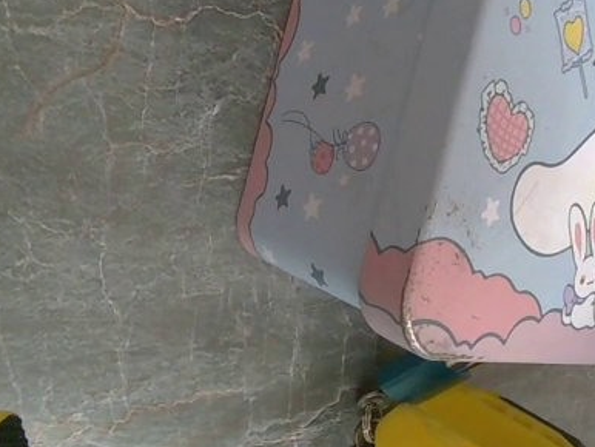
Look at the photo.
[request] Depth of the spot at (x=57, y=191) from the viewer, in cm?
[reply] ~15.0 cm
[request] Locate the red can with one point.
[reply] Not in the image
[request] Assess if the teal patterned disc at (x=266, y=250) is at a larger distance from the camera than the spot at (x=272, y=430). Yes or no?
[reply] No teal patterned disc in this image
[request] Locate a pastel-blue cartoon tin and estimate the distance from the camera (cm).
[reply] (x=531, y=108), 12.6 cm
